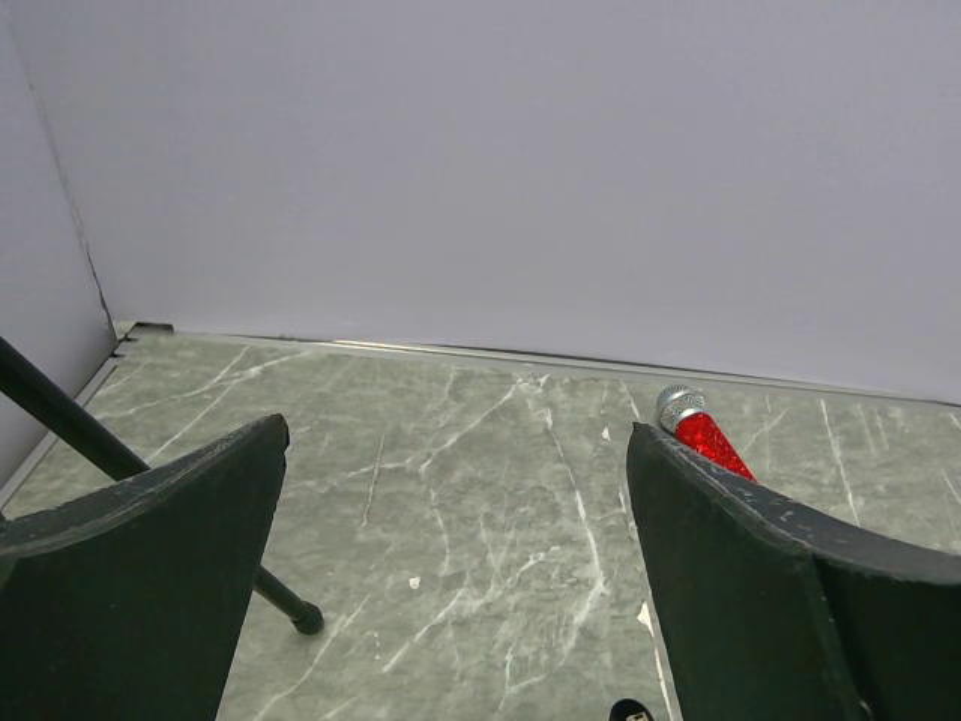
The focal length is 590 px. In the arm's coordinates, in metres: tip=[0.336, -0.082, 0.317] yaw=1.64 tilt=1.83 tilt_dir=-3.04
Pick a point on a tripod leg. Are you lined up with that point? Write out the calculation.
Tripod leg: pixel (24, 383)
Spot straight below the gripper: below the picture
Gap right in the picture ≈ -0.150 m
Gap up in the picture ≈ 0.049 m
Picture right, in the arm's axes = (cos(yaw), sin(yaw)) = (cos(1.64), sin(1.64)) = (-0.069, 0.998)
Picture up, in the arm's axes = (-sin(yaw), cos(yaw)) = (-0.998, -0.069)
Move = gap right × picture right + gap up × picture up = -0.150 × (-0.069, 0.998) + 0.049 × (-0.998, -0.069) = (-0.039, -0.153) m
Target = tip + move = (0.336, -0.082) + (-0.039, -0.153) = (0.297, -0.235) m
Length of the move = √((-0.039)² + (-0.153)²) = 0.158 m
Lined up (within 0.02 m)? 0.158 ≥ 0.02, so no
